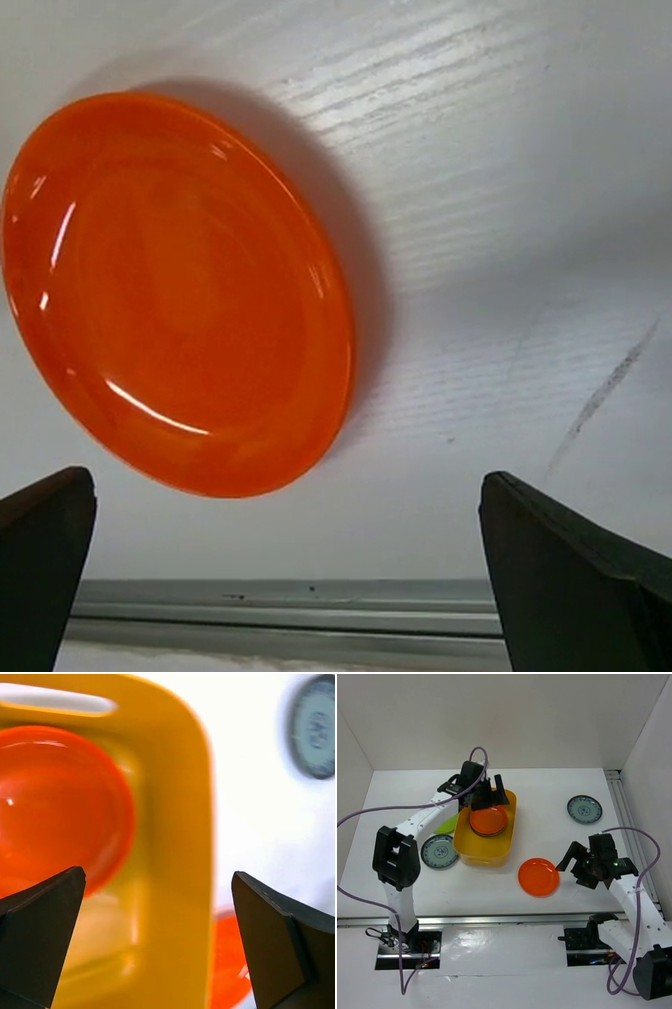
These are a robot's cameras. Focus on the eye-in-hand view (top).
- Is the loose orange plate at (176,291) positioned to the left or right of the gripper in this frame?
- That's left.
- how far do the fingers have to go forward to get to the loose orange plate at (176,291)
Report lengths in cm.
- Close to 10.4 cm.
